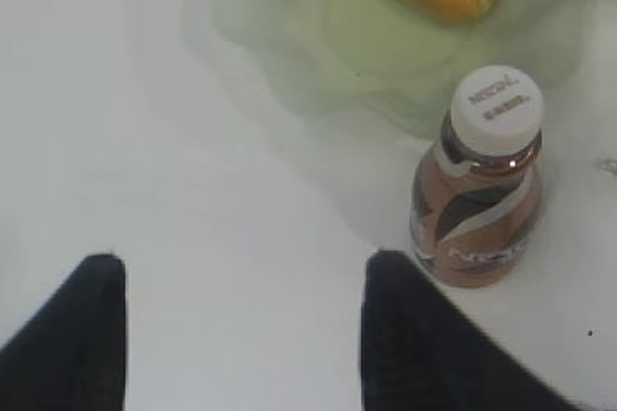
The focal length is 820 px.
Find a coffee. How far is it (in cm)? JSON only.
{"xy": [480, 181], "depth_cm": 32.8}
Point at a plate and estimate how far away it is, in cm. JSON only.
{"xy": [260, 4], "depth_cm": 50.4}
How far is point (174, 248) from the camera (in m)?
0.470
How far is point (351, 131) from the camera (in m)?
0.487
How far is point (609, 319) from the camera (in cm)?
41.4
